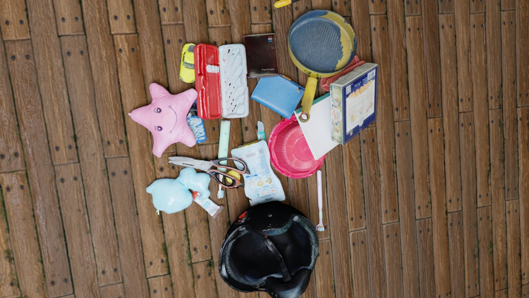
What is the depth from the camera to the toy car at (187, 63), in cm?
102.4
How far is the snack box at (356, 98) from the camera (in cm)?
108.2
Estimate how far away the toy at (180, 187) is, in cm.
103.4
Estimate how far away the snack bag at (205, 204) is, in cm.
107.1
